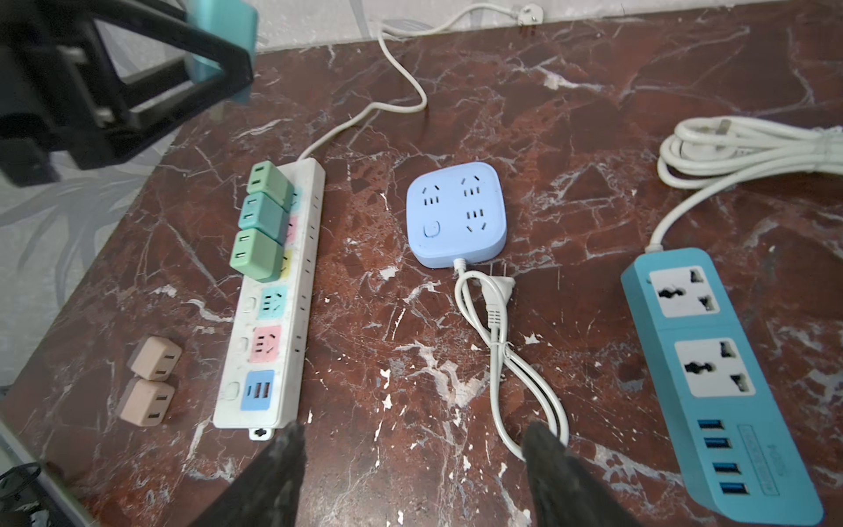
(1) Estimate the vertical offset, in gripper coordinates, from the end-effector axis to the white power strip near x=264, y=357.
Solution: The up/down move of the end effector in its own frame that lines it up with the white power strip near x=264, y=357 is 12.7 centimeters down.
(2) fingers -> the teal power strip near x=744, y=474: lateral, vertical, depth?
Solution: To get to the teal power strip near x=744, y=474: 19.8 centimeters to the right, 9.4 centimeters down and 4.0 centimeters forward.
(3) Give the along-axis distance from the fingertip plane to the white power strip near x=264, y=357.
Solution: Looks like 17.1 centimeters.
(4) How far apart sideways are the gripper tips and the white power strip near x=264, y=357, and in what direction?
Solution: I'd say 14.5 centimeters to the left.
